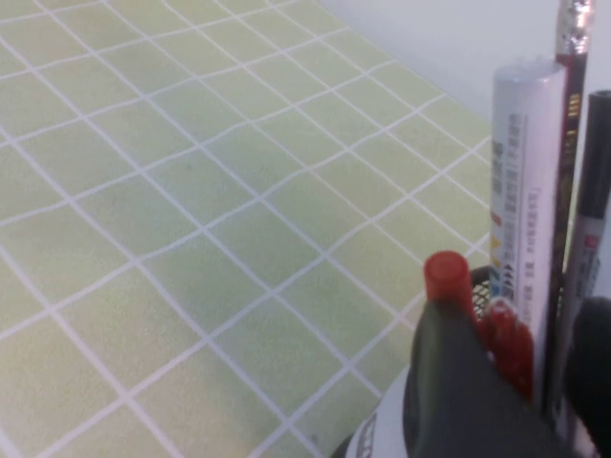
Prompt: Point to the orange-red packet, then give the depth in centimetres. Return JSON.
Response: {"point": null, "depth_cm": null}

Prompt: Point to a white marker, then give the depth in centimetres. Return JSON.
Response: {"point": [522, 190], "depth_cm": 9.9}

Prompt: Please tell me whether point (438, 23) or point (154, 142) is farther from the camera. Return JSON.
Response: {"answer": "point (438, 23)"}

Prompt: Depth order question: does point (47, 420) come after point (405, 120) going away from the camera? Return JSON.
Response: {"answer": false}

